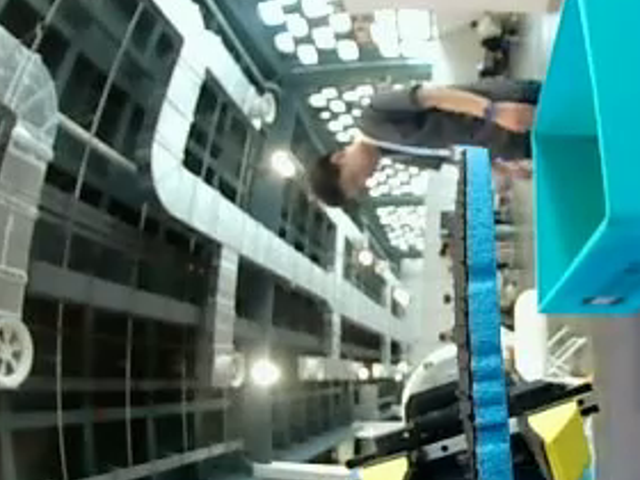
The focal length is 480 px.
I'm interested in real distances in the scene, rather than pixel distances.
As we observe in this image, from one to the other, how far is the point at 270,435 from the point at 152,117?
489.5 centimetres

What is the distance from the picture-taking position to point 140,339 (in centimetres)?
596.5

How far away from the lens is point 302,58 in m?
8.10

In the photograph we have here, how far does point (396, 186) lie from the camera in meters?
7.63

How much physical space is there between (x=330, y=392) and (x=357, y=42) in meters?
5.92

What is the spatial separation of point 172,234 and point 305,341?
3.02 m

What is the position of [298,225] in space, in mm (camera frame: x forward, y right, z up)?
(8447, -388, 261)

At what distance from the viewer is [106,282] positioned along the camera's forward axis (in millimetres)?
5239

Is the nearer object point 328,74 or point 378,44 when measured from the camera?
point 378,44

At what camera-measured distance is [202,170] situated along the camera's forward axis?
6.77 meters

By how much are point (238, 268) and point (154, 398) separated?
7.759 feet

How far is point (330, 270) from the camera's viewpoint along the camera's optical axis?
27.340ft

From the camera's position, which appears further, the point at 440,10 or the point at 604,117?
the point at 440,10

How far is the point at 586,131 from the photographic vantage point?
65.6 centimetres

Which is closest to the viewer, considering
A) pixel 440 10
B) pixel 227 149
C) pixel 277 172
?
pixel 440 10

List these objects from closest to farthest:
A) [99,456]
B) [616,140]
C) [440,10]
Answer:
1. [616,140]
2. [99,456]
3. [440,10]

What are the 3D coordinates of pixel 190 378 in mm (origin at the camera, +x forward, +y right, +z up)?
(6610, -1957, -1833)

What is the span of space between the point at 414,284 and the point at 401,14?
435.1 cm

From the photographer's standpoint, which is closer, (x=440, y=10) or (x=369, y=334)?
(x=440, y=10)

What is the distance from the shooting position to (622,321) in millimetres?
605

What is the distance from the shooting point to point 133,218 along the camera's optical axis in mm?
5900

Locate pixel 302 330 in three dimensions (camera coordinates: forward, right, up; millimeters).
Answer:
(8246, -319, -1517)

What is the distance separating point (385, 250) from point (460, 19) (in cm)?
394.2
